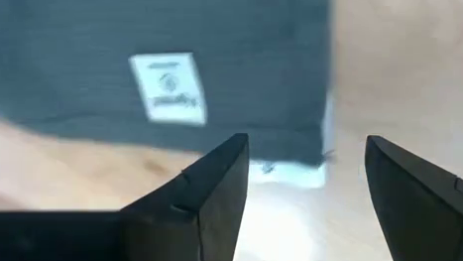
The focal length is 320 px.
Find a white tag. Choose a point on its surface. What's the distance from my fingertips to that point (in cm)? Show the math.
Where the fingertips would meet: pixel (310, 145), depth ≈ 10.9 cm
White tag: pixel (168, 88), depth ≈ 13.1 cm
Forward = object depth − fingertip depth = 13.1 − 10.9 = 2.2 cm
Right of the fingertips ≈ -5.6 cm
Down from the fingertips ≈ -1.9 cm
Total distance = √(forward² + right² + down²) = √(2.2² + (-5.6)² + (-1.9)²) = 6.3 cm
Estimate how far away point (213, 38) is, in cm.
11.9
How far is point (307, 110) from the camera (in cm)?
12.7
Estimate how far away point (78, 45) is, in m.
0.128
